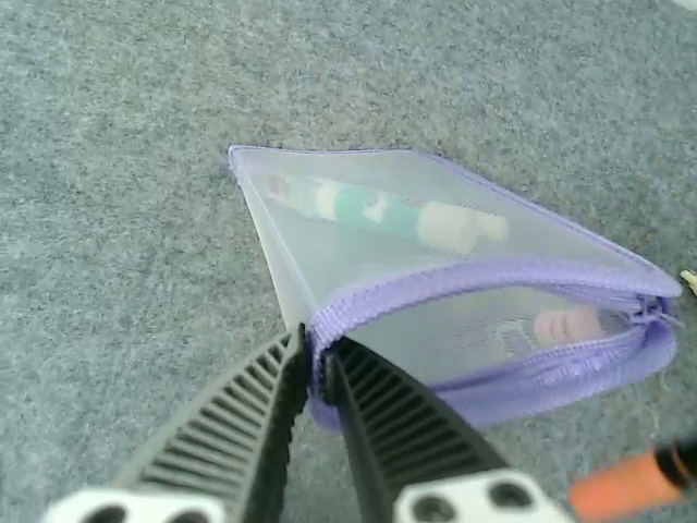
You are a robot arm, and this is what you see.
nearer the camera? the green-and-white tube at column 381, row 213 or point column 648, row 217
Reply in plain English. The nearer one is the green-and-white tube at column 381, row 213.
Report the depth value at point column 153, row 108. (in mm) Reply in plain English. It's roughly 294 mm from the lens.
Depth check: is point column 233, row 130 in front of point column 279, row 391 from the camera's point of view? No
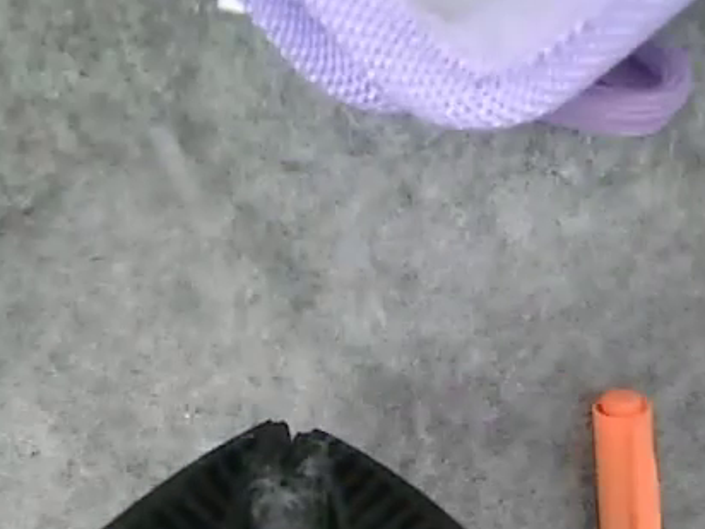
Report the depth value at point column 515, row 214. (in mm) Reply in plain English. It's roughly 161 mm from the lens.
